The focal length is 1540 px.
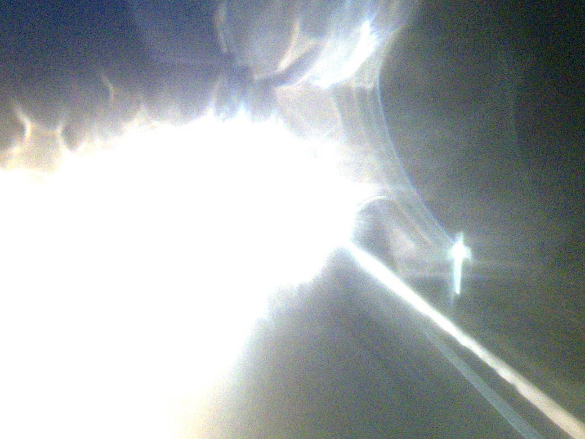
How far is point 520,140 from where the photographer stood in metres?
46.8

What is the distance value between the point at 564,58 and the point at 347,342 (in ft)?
84.9

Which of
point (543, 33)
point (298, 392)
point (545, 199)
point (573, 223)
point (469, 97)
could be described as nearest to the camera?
point (298, 392)

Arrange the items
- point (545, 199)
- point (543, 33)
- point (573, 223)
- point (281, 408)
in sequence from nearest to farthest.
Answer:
point (281, 408), point (573, 223), point (545, 199), point (543, 33)

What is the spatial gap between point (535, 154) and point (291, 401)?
3057cm

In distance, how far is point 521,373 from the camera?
42.6 ft

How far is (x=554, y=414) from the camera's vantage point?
1067 cm

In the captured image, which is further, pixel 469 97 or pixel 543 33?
pixel 469 97

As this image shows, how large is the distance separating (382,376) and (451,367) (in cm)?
95

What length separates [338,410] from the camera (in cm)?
1107

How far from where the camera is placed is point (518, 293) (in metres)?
24.5

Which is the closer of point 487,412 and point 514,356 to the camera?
point 487,412

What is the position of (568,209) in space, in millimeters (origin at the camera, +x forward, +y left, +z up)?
(34766, -6236, 230)

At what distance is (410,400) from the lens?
37.9 ft

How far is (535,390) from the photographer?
1232 centimetres

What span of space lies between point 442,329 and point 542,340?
2.17 meters

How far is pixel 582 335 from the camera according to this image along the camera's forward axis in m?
16.9

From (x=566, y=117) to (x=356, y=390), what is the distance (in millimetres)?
24260

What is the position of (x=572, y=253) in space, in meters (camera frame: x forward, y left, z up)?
(27.65, -5.04, -0.60)

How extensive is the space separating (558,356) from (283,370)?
2808mm

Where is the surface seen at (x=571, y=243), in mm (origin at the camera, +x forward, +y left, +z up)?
(29731, -5402, -460)

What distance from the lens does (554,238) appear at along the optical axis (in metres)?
32.8

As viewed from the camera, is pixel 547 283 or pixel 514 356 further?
pixel 547 283
